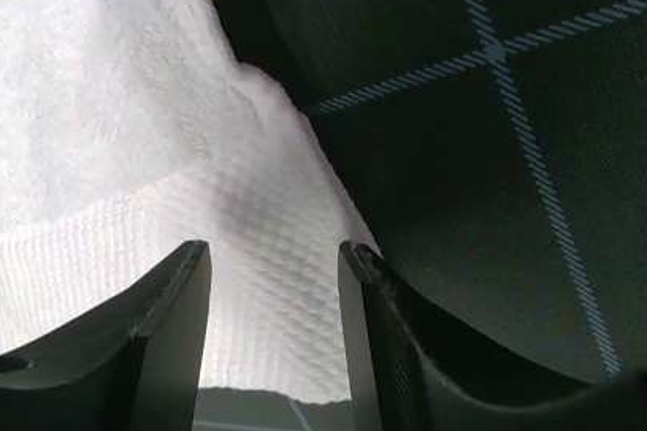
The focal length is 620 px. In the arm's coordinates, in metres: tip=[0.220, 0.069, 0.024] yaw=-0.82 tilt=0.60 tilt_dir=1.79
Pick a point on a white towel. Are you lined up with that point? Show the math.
White towel: at (19, 110)
Going straight down, the gripper lands at: (280, 248)
Error right in the picture ≈ -0.083 m
Error up in the picture ≈ 0.018 m
Picture right, in the arm's axes = (cos(yaw), sin(yaw)) = (cos(-0.82), sin(-0.82)) = (0.682, -0.731)
Picture up, in the arm's axes = (-sin(yaw), cos(yaw)) = (0.731, 0.682)
Move = error right × picture right + error up × picture up = -0.083 × (0.682, -0.731) + 0.018 × (0.731, 0.682) = (-0.043, 0.073) m
New position = tip + move = (0.220, 0.069) + (-0.043, 0.073) = (0.177, 0.142) m
Length of the move = √((-0.043)² + 0.073²) = 0.085 m
Lined up (within 0.02 m)? 0.085 ≥ 0.02, so no
